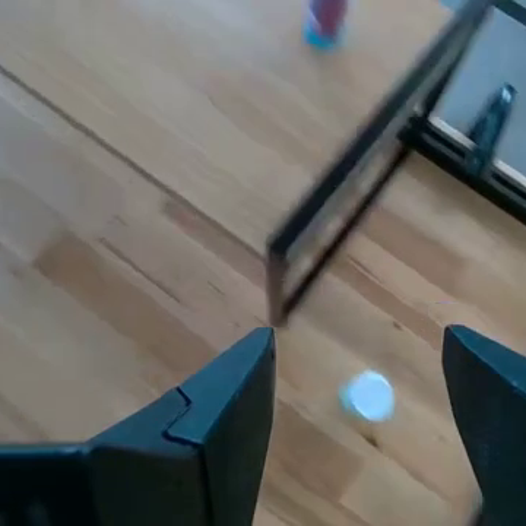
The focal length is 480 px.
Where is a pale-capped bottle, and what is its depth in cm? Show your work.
Pixel: (367, 395)
Edges: (352, 378), (387, 420)
Size in the image = sqrt((387 - 352)**2 + (420 - 378)**2) = 55 px
Physical size ~ 3.3 cm
Depth = focal length * physical size / size in the image = 480 * 3.3 / 55 = 28.8 cm
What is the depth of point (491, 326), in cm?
39.0
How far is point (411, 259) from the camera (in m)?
0.401
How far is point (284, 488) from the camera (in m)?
0.333
